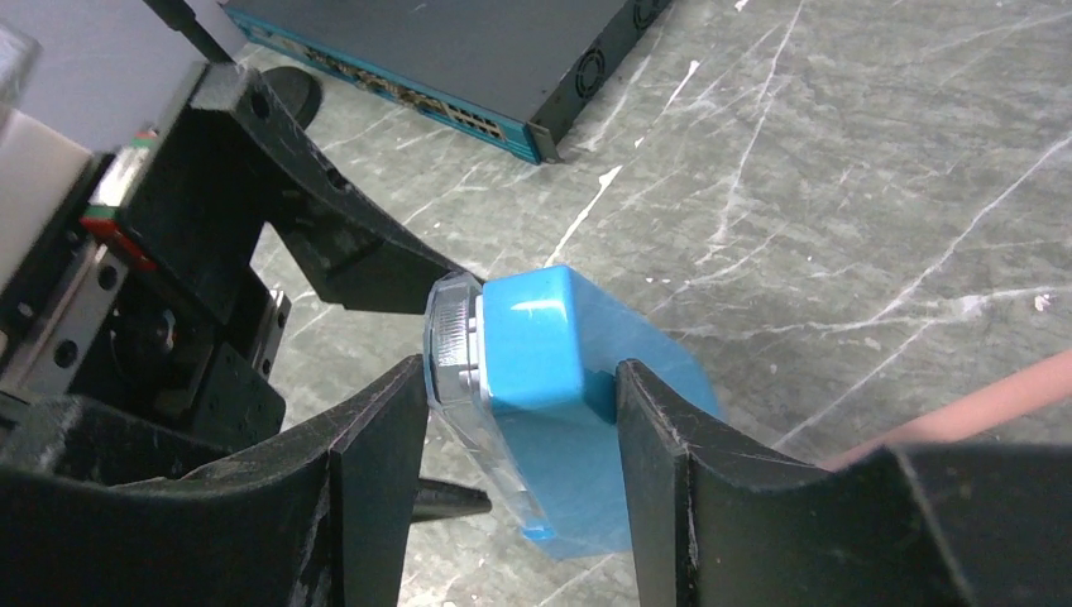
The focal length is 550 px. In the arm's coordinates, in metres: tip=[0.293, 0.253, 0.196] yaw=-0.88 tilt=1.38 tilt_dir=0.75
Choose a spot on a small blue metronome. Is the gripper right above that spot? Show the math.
Small blue metronome: at (563, 430)
Going straight down, the gripper lands at: (524, 369)
Offset right in the image ≈ 0.009 m
Offset up in the image ≈ -0.016 m
Image right, in the arm's axes = (cos(yaw), sin(yaw)) = (cos(-0.88), sin(-0.88)) = (0.637, -0.771)
Image up, in the arm's axes = (-sin(yaw), cos(yaw)) = (0.771, 0.637)
Move = offset right × image right + offset up × image up = 0.009 × (0.637, -0.771) + (-0.016) × (0.771, 0.637) = (-0.007, -0.017) m
Goal = tip + move = (0.293, 0.253) + (-0.007, -0.017) = (0.286, 0.236) m
Length of the move = √((-0.007)² + (-0.017)²) = 0.018 m
Lined up (within 0.02 m)? 0.018 < 0.02, so yes
